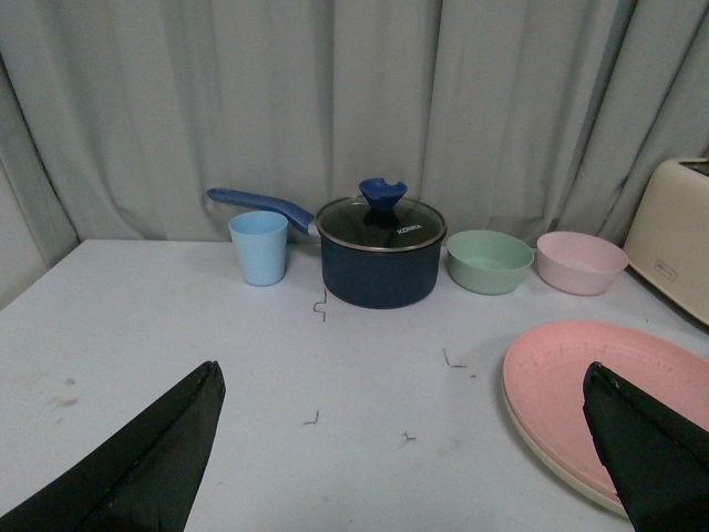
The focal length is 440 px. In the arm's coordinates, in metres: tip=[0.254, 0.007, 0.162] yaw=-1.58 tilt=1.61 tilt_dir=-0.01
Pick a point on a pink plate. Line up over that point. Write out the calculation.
Pink plate: at (547, 360)
Going straight down, the gripper lands: below the image
Error right in the image: about 0.205 m
Error up in the image: about 0.288 m
Image right, in the arm's axes = (cos(yaw), sin(yaw)) = (cos(-1.58), sin(-1.58)) = (-0.009, -1.000)
Image up, in the arm's axes = (-sin(yaw), cos(yaw)) = (1.000, -0.009)
Move = error right * image right + error up * image up = 0.205 * (-0.009, -1.000) + 0.288 * (1.000, -0.009) = (0.286, -0.208) m
Goal = tip + move = (0.254, 0.007) + (0.286, -0.208) = (0.540, -0.201) m
Distance to move = sqrt(0.286^2 + (-0.208)^2) = 0.354 m
Already lined up (within 0.02 m)? 0.354 >= 0.02, so no
